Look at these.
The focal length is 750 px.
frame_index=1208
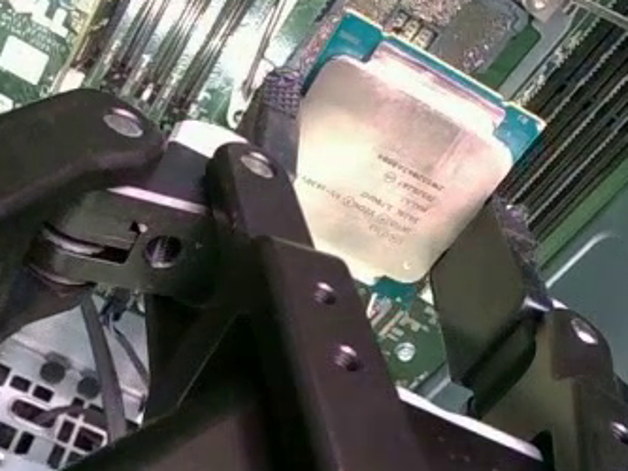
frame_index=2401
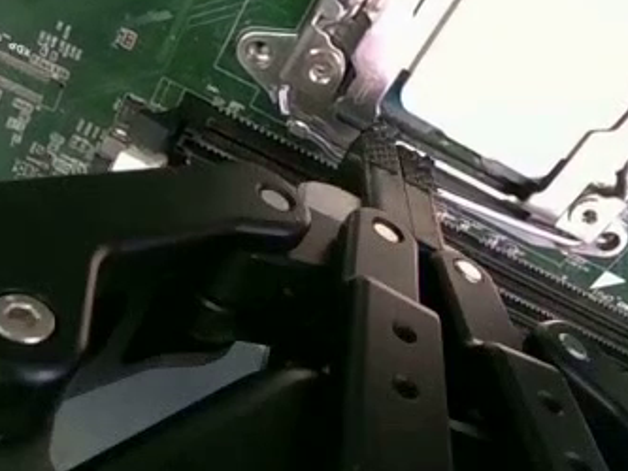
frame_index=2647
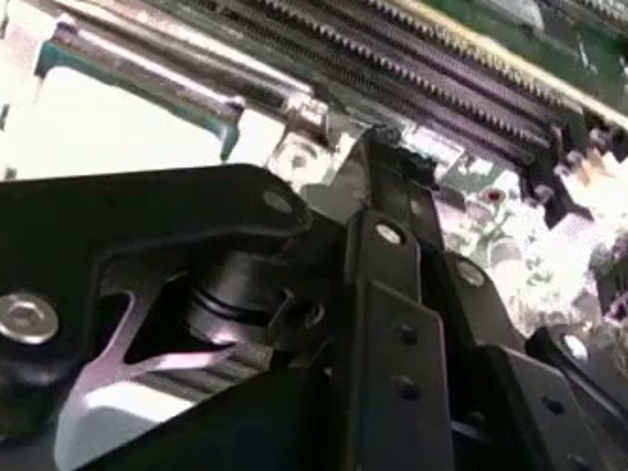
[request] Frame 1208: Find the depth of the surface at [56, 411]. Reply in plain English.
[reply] It's roughly 31.5 cm from the lens.
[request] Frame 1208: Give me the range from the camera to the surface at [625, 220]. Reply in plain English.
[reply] It's about 24.2 cm away.
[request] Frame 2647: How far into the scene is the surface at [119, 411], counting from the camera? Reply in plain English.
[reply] That's 23.5 cm.
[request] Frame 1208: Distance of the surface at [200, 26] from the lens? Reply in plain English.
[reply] About 22.2 cm from the camera.
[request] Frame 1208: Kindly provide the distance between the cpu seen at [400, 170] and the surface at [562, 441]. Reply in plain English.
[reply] I get 6.7 cm.
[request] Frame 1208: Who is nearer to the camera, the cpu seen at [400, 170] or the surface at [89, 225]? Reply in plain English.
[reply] The closer one is the surface at [89, 225].
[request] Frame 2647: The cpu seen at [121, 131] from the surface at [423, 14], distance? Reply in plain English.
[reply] Estimated: 7.7 cm.
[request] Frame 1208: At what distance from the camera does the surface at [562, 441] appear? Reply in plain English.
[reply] It's roughly 9.2 cm from the lens.
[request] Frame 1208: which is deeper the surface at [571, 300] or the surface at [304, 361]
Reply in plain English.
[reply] The more distant is the surface at [571, 300].
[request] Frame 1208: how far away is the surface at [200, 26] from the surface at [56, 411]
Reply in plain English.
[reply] Around 18.1 cm.
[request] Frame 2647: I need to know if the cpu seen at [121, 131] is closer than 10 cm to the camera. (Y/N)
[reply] N.
